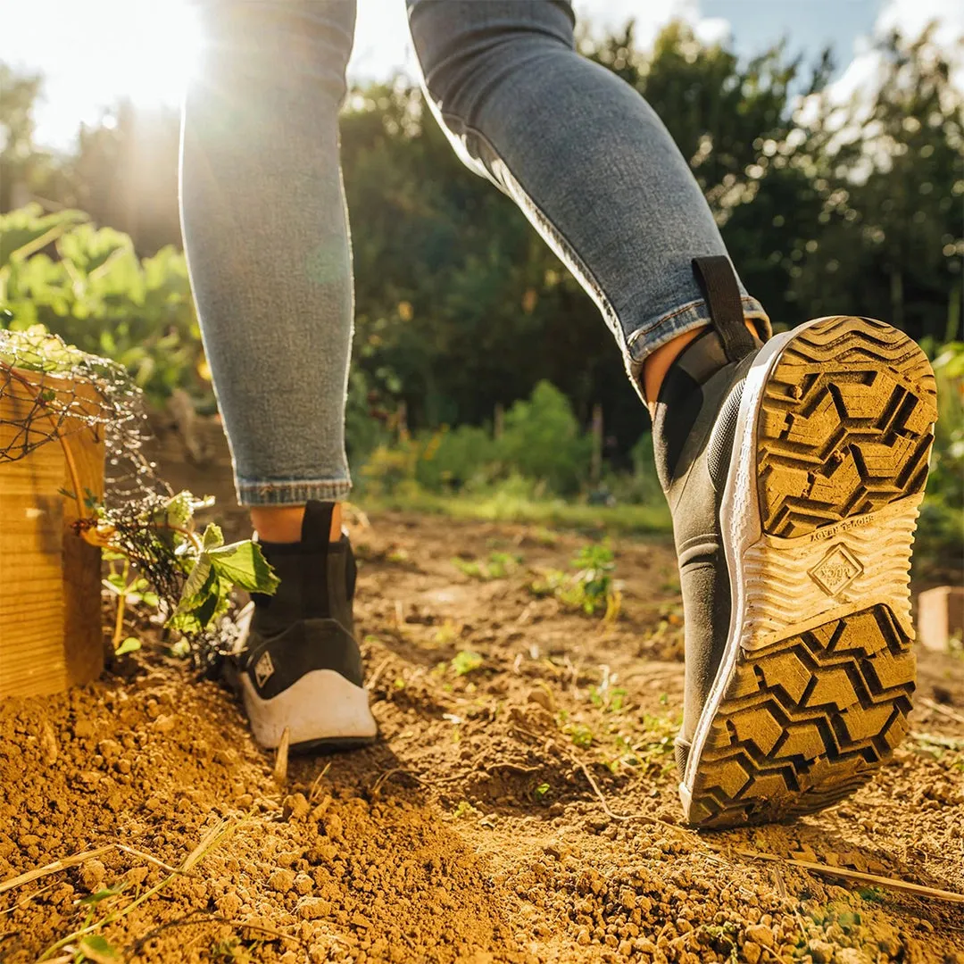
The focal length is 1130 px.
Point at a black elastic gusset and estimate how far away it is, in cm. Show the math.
Location: (674, 420)
Opposite edges: (663, 491), (684, 370)
Size in the image = √((684 - 663)² + (491 - 370)²) = 123 px
Real size ≈ 7.7 cm
Depth = focal length × real size / size in the image = 1130 × 7.7 / 123 = 70.7 cm
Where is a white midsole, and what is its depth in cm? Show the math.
Location: (764, 557)
Opposite edges: (687, 808), (799, 326)
Size in the image = √((799 - 687)² + (808 - 326)²) = 495 px
Real size ≈ 28.0 cm
Depth = focal length × real size / size in the image = 1130 × 28.0 / 495 = 63.9 cm
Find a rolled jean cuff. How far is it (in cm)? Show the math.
Location: (687, 324)
Opposite edges: (626, 341), (762, 309)
Size in the image = √((762 - 626)² + (341 - 309)²) = 140 px
Real size ≈ 8.9 cm
Depth = focal length × real size / size in the image = 1130 × 8.9 / 140 = 71.8 cm
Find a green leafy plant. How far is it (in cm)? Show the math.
Location: (186, 558)
Opposite edges: (82, 533), (277, 587)
Size in the image = √((277 - 82)² + (587 - 533)²) = 202 px
Real size ≈ 13.7 cm
Depth = focal length × real size / size in the image = 1130 × 13.7 / 202 = 76.6 cm
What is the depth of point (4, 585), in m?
0.716
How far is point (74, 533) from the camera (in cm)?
78.1
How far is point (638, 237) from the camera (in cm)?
72.7
